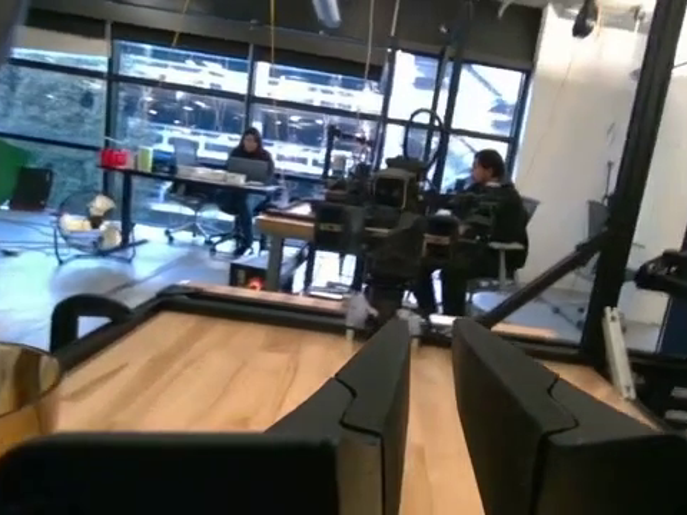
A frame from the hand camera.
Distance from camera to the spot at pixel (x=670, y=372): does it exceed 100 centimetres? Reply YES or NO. NO
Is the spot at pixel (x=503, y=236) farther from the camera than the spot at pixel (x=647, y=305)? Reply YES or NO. NO
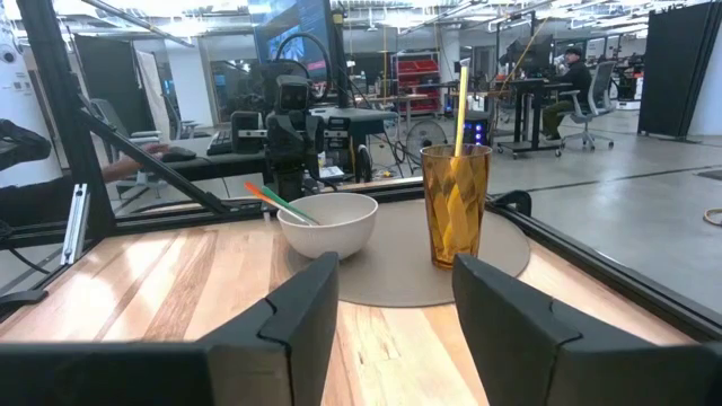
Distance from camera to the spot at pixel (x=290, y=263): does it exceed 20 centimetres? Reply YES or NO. YES
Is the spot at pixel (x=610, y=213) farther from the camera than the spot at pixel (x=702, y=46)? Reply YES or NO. NO
